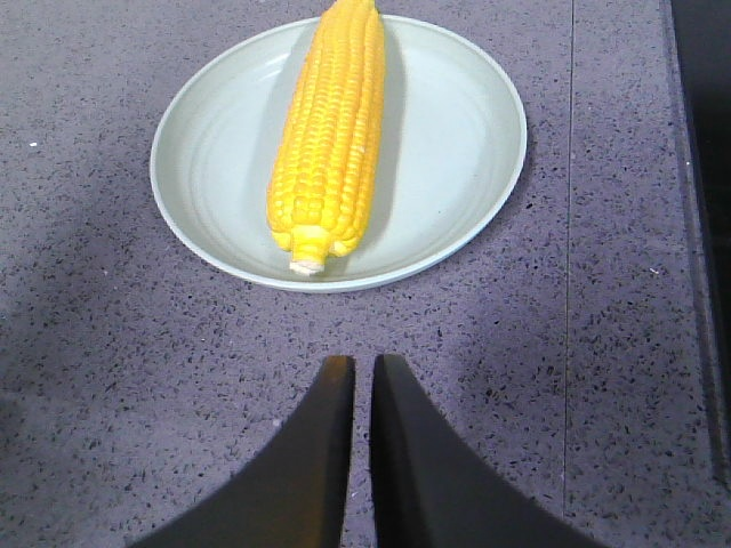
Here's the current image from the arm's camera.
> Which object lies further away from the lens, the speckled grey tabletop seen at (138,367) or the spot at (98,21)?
I think the spot at (98,21).
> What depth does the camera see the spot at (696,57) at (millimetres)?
Roughly 315 millimetres.
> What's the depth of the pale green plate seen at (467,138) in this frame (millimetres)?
Around 304 millimetres.
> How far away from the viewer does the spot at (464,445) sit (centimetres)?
The depth is 8.3 centimetres.
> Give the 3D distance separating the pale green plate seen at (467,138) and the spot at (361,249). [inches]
Looks like 3.4 inches.
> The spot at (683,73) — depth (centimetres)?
31.4 centimetres from the camera.
